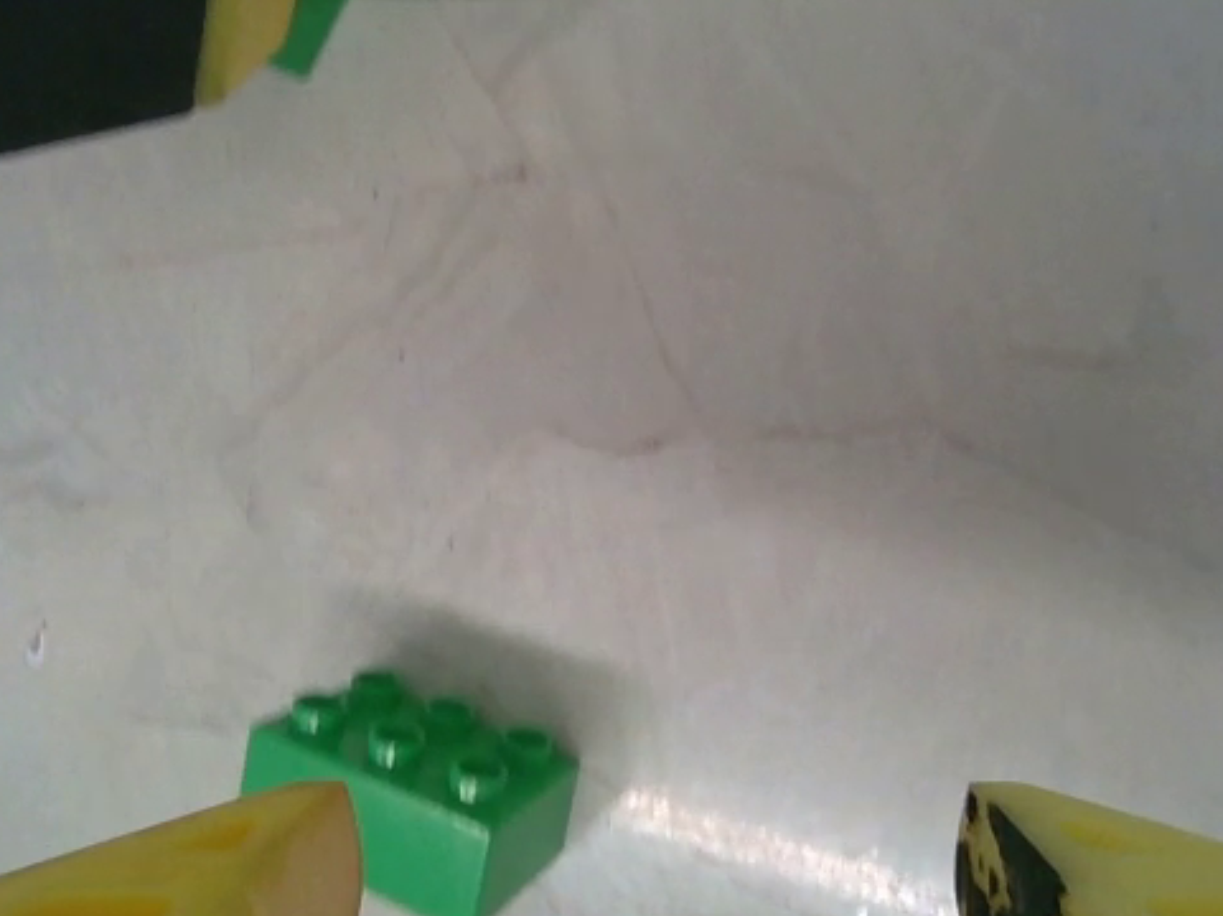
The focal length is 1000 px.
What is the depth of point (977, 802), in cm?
8.8
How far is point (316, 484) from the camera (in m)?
0.198
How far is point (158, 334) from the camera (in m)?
0.212
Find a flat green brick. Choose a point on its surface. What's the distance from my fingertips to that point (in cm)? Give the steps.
Where the fingertips would meet: at (657, 836), depth ≈ 9.3 cm
Flat green brick: at (413, 800), depth ≈ 15.6 cm
Forward = object depth − fingertip depth = 15.6 − 9.3 = 6.3 cm
Right of the fingertips ≈ -3.7 cm
Down from the fingertips ≈ 1.8 cm
Straight-line distance = √(forward² + right² + down²) = √(6.3² + (-3.7)² + 1.8²) = 7.5 cm
